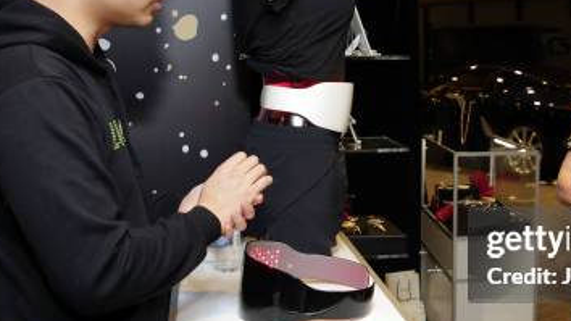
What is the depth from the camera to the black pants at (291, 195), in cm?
156.7
